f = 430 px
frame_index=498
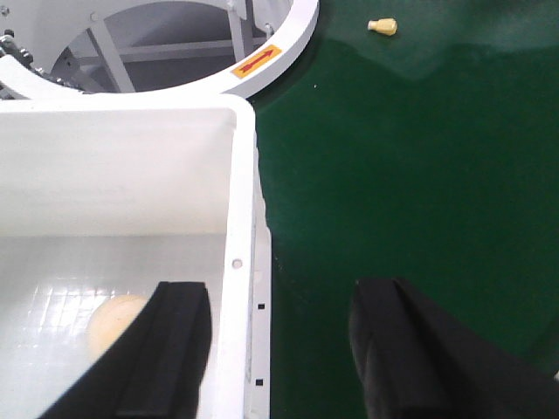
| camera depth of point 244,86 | 628 mm |
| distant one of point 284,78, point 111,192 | Point 284,78 |
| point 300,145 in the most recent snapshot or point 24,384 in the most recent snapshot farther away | Point 300,145 in the most recent snapshot |
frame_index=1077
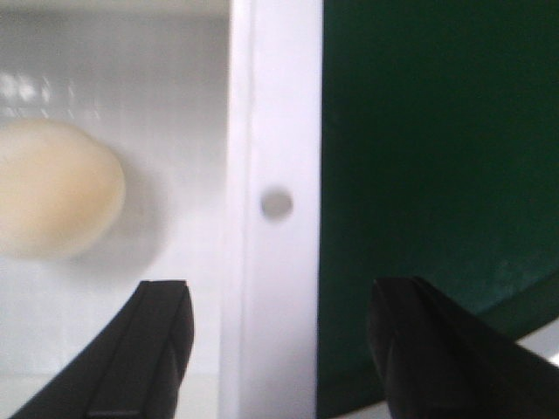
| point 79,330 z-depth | 298 mm |
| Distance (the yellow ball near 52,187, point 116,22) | 125 mm |
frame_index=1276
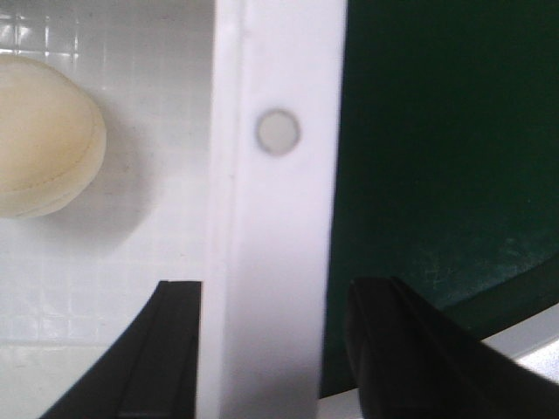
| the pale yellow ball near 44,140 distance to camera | 207 mm |
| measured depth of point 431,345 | 81 mm |
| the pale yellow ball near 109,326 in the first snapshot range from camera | 402 mm |
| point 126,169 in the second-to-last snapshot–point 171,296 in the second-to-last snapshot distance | 217 mm |
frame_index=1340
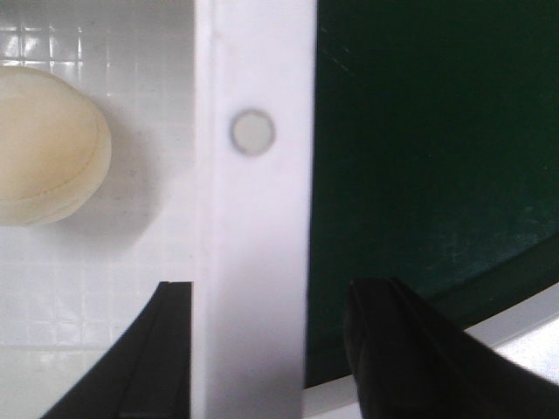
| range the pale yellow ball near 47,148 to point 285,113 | 189 mm |
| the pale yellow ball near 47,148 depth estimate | 211 mm |
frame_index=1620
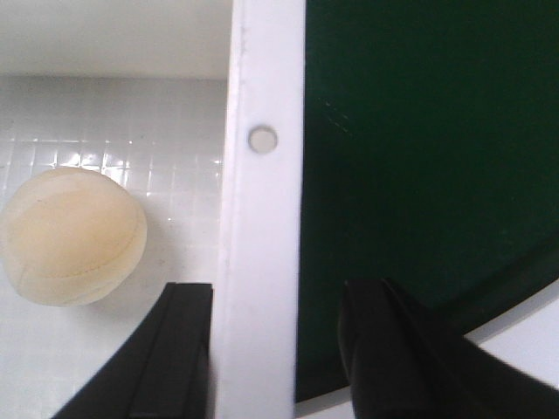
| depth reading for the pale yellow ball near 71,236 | 241 mm |
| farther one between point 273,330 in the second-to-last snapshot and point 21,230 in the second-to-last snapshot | Point 21,230 in the second-to-last snapshot |
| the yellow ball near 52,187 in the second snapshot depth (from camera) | 229 mm |
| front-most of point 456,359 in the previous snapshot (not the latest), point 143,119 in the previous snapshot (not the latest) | Point 456,359 in the previous snapshot (not the latest) |
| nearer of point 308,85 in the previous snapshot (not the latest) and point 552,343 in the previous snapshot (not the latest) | Point 308,85 in the previous snapshot (not the latest) |
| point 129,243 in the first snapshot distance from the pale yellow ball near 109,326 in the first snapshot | 124 mm |
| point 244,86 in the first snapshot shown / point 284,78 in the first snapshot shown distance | 69 mm |
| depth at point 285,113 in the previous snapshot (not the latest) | 60 mm |
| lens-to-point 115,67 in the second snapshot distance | 293 mm |
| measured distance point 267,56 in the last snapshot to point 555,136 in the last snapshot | 316 mm |
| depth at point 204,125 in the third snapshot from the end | 272 mm |
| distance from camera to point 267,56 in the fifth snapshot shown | 100 mm |
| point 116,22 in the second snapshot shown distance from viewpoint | 287 mm |
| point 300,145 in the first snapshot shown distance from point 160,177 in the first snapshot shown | 233 mm |
